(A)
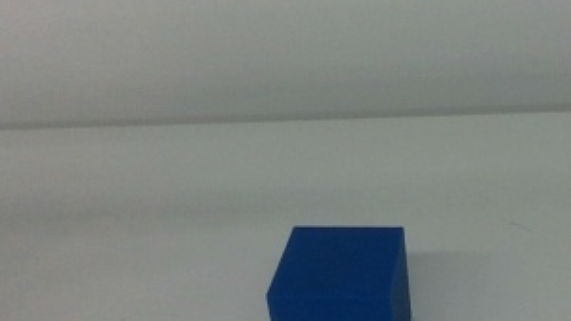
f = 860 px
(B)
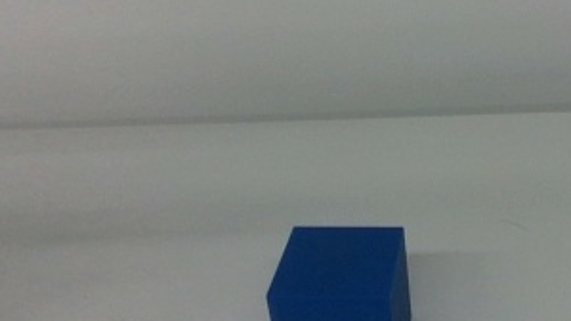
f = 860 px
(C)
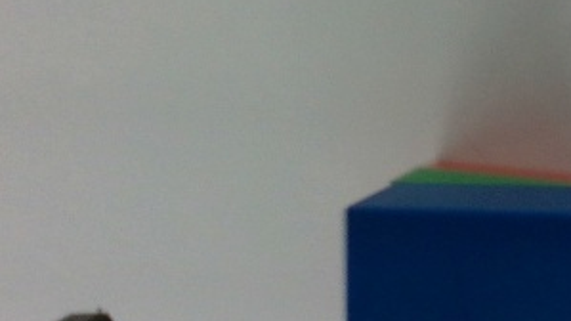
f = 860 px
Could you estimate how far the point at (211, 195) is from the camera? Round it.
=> The depth is 0.29 m.
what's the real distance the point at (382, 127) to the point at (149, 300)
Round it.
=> 0.10 m
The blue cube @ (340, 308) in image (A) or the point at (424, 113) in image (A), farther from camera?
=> I think the point at (424, 113) in image (A).
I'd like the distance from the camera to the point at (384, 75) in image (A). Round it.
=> Around 0.65 m.
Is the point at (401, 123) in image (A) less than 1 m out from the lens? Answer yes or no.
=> Yes
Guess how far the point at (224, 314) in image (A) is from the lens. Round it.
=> 0.42 m, roughly.
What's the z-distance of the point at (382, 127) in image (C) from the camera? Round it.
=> That's 0.28 m.
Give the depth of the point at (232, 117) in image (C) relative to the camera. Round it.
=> The camera is 0.29 m from the point at (232, 117) in image (C).
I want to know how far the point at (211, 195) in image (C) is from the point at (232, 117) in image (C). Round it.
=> It comes to 0.03 m.
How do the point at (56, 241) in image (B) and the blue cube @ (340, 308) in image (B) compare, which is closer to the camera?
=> The blue cube @ (340, 308) in image (B) is closer.
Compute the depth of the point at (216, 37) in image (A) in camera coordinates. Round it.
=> About 0.65 m.
